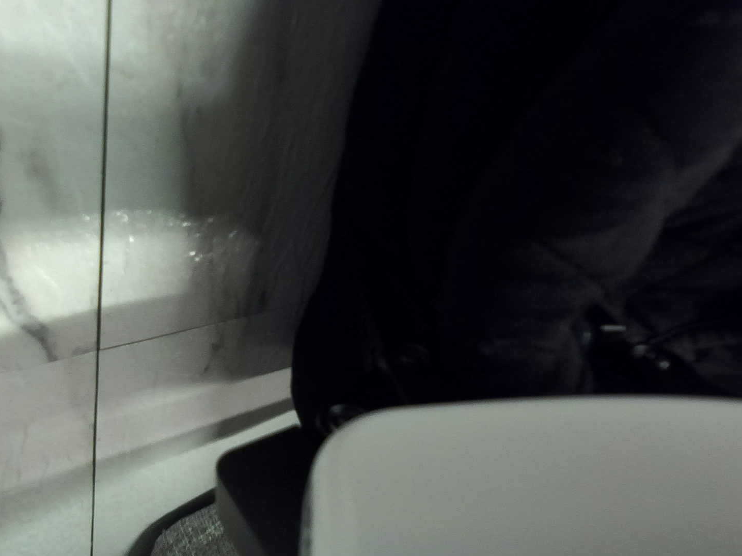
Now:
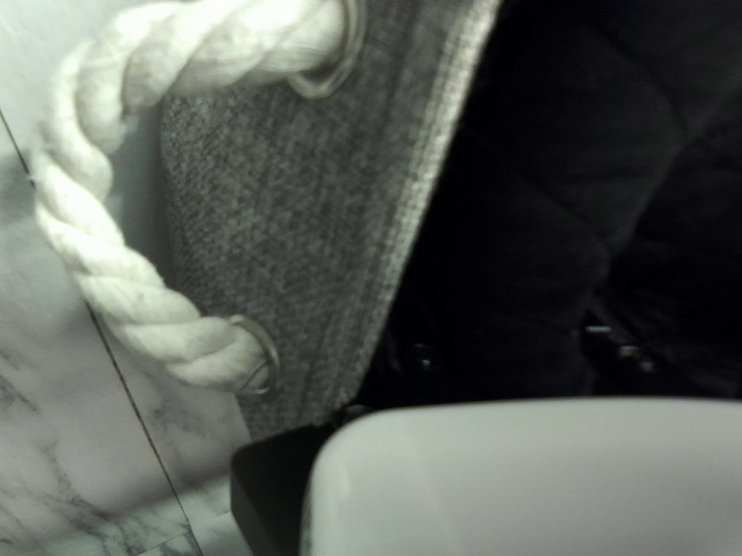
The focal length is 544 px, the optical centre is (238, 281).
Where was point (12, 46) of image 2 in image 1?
[123, 459]
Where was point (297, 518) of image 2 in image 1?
on the gripper
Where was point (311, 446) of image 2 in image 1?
on the gripper
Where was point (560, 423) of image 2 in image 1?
on the gripper
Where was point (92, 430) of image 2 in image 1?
out of view
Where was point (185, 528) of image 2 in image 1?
out of view
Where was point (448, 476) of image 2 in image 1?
on the gripper
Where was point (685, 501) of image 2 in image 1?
on the gripper
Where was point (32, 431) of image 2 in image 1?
out of view
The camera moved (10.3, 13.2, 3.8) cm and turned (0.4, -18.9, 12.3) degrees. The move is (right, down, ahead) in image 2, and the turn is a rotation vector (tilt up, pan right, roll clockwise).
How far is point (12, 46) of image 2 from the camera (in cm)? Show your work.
In image 1: (123, 459)
Lens distortion: small
Corrected for the turn = (123, 459) rotated by (-0.4, 18.9, -12.3) degrees = (344, 464)
Disparity in y = 464 - 46 = 418 px
Pixels from centre = 464 - 281 = 183 px
Depth = (focal length * move down - pixels from centre * move ahead) / disparity = (544 * 13.2 - 183 * 3.8) / 418 = (7180.8 - 695.4) / 418 = 6485.4 / 418 = 15.5 cm
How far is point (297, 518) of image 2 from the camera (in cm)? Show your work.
In image 1: it moves with the camera, so can't triangulate
Depth ~ 8.8 cm
